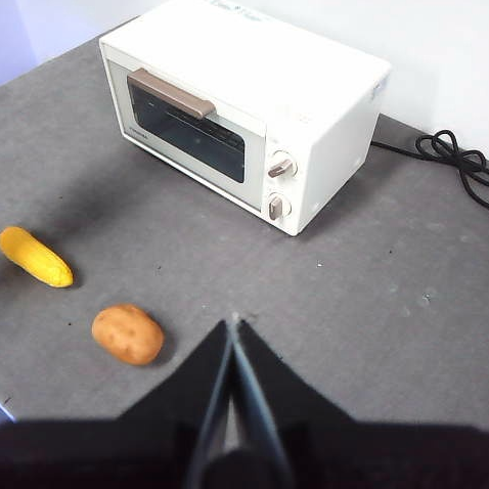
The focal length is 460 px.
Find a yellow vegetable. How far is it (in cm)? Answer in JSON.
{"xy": [33, 256], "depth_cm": 63.2}
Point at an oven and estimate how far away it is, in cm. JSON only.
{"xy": [246, 112], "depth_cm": 56.9}
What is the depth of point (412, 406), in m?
0.55
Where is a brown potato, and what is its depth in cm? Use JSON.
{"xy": [129, 335], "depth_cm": 54.3}
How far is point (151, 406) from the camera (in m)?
0.08
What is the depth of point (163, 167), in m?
0.79
